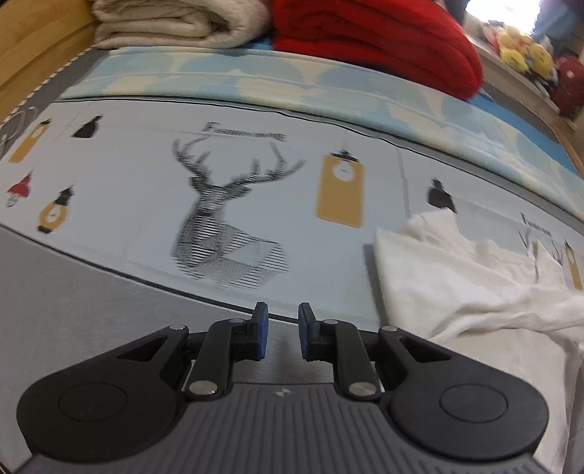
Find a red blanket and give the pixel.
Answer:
[365, 37]

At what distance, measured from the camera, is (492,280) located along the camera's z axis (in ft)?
0.92

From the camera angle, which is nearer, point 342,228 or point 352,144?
point 342,228

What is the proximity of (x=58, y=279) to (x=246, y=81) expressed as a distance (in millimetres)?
464

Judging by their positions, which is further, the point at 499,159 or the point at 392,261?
the point at 499,159

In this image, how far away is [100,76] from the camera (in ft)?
1.52

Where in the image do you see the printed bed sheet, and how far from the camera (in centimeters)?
(145, 175), 32.7 centimeters

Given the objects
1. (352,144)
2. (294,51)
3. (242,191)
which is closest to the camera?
(242,191)

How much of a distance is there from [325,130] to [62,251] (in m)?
0.42

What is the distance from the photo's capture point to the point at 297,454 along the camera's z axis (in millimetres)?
41

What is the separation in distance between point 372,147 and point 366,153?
2.2 centimetres

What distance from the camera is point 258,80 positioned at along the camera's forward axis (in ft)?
1.54

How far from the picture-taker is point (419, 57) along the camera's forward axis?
49.2 centimetres

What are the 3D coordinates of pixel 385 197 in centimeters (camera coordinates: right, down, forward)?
(13.9, -6.4, 35.4)

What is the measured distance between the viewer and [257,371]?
0.760 feet

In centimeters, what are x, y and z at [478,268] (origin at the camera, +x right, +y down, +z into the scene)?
(24.9, 3.1, 28.6)

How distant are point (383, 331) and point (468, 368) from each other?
3.8 centimetres

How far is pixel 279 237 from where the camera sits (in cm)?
30.3

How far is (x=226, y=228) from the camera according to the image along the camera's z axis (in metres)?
0.30
